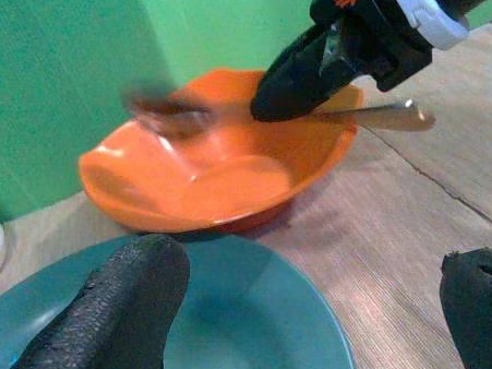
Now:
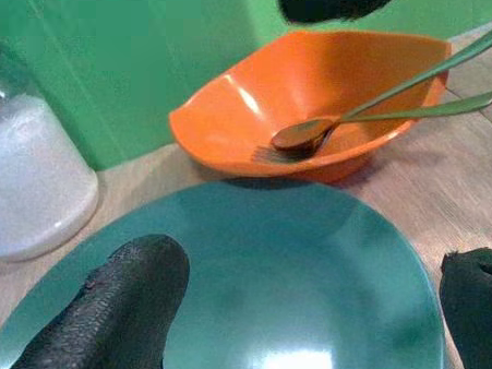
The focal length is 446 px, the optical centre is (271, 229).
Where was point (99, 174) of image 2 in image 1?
[7, 225]
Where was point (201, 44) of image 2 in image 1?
[112, 85]
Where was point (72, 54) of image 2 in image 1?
out of view
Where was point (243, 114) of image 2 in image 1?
[161, 157]
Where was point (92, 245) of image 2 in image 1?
out of view
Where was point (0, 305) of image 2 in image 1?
out of view
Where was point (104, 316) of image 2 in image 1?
on the gripper
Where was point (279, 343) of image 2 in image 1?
out of view
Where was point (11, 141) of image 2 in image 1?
out of view
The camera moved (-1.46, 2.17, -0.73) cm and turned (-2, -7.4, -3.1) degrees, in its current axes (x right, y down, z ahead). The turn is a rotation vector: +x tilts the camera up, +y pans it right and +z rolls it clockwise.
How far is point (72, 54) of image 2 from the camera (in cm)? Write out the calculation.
Same point in image 1: out of view, so can't triangulate
Depth ≈ 34.5 cm
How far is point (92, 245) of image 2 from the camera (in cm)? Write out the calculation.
Same point in image 1: out of view, so can't triangulate
Depth ≈ 28.3 cm
